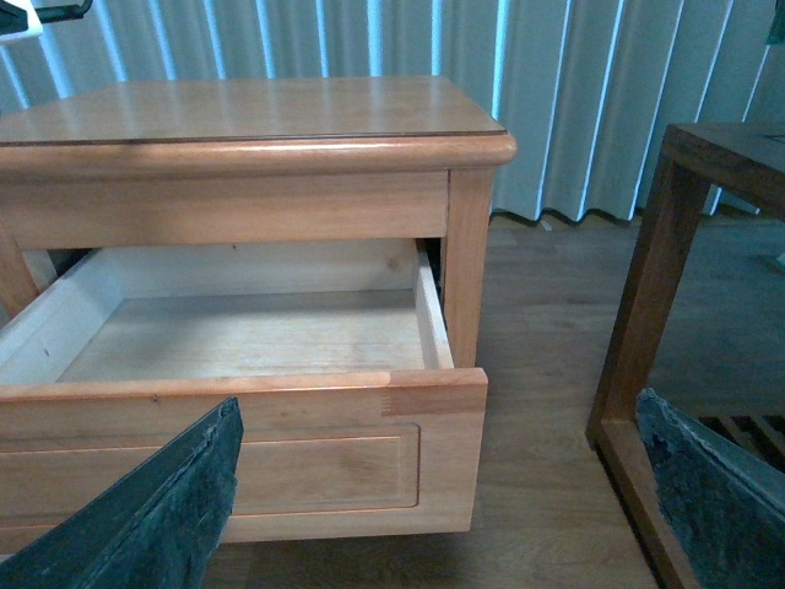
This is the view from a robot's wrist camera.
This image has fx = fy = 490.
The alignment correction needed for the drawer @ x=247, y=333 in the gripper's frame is 158 millimetres to the left and 207 millimetres down.
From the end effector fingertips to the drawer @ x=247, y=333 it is 425 millimetres.
